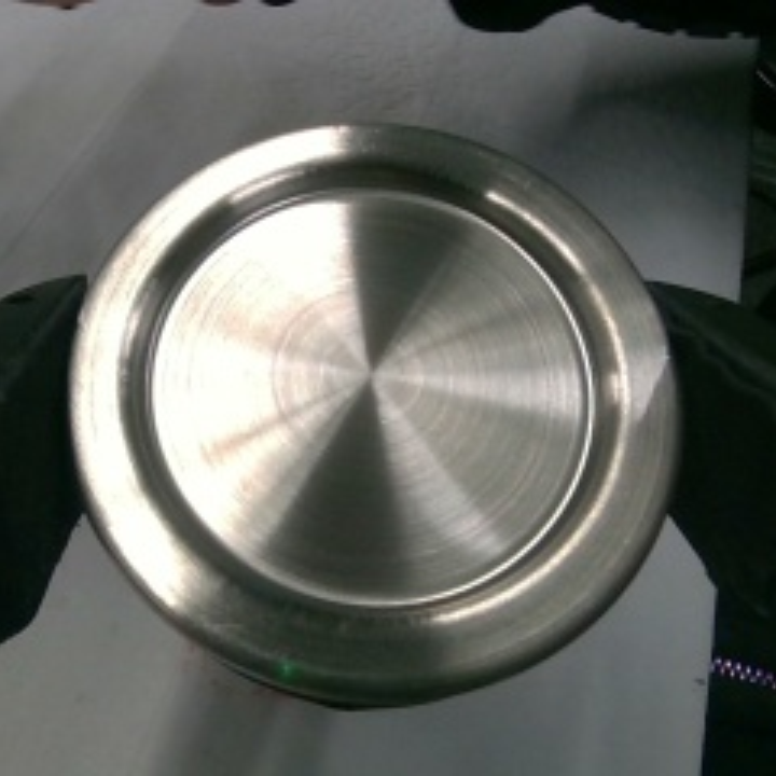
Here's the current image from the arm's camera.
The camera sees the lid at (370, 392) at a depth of 0.084 metres.
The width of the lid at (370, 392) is 0.071 metres.
